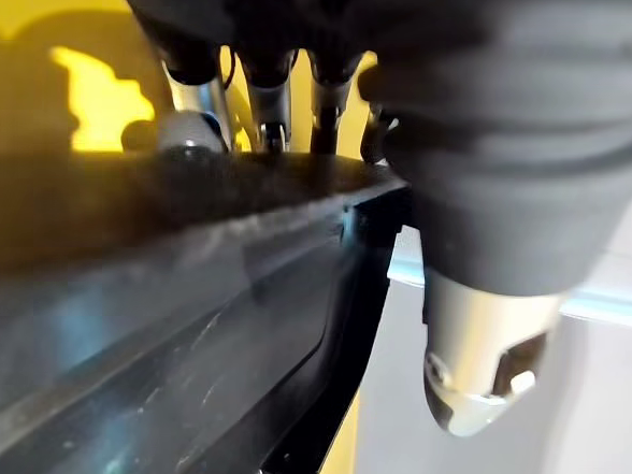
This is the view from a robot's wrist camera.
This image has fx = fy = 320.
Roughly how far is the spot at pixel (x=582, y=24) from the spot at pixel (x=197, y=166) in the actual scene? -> 8.9 cm
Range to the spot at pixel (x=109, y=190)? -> 7.3 cm
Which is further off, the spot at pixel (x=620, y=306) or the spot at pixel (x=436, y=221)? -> the spot at pixel (x=620, y=306)
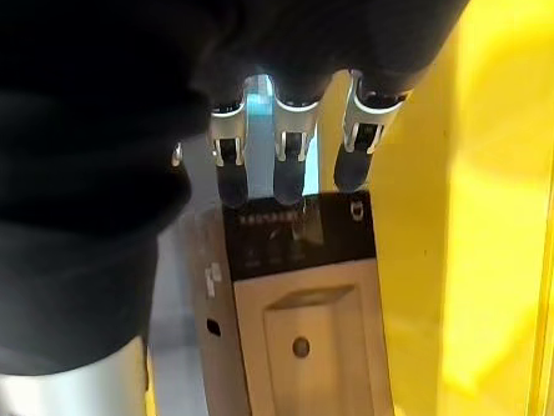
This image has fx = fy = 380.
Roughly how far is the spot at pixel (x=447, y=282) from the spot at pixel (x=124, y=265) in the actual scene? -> 51.7 cm
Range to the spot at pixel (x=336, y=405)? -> 59.1 cm
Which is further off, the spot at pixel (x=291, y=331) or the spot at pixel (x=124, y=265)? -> the spot at pixel (x=291, y=331)
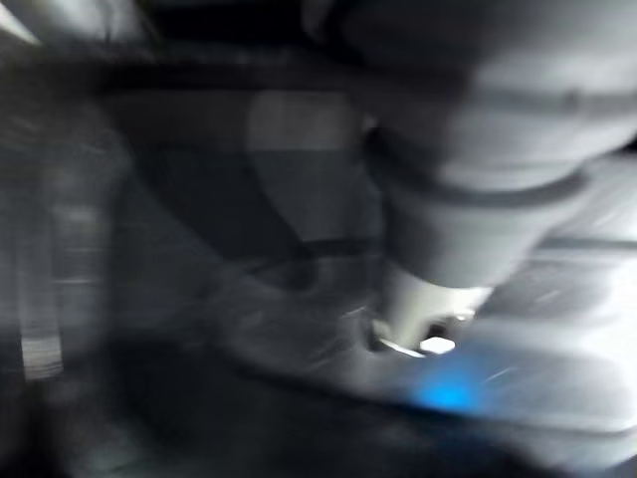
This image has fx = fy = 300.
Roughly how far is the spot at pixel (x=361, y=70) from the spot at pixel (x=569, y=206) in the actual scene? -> 6.9 cm
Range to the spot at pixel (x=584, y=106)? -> 8.7 cm
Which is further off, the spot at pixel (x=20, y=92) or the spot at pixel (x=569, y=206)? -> the spot at pixel (x=20, y=92)
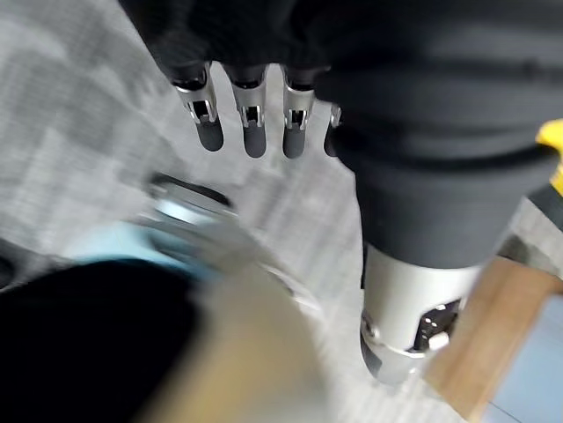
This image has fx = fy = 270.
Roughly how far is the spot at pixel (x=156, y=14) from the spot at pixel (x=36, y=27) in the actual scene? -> 59.2 cm
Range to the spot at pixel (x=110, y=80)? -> 48.6 cm
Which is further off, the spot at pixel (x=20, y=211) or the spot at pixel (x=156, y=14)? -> the spot at pixel (x=20, y=211)
